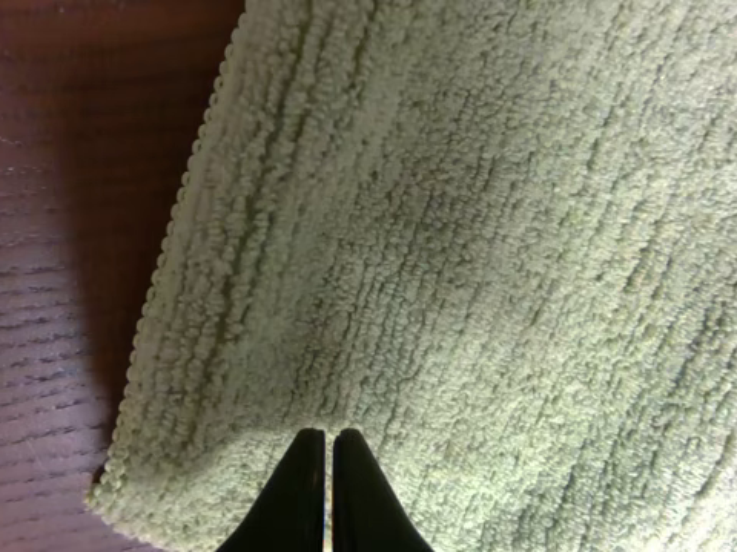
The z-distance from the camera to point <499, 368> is 0.11 m.
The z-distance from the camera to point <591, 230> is 0.10 m.
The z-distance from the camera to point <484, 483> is 0.12 m.
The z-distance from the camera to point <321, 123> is 0.08 m.
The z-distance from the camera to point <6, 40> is 0.07 m.
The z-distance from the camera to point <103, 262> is 0.08 m.
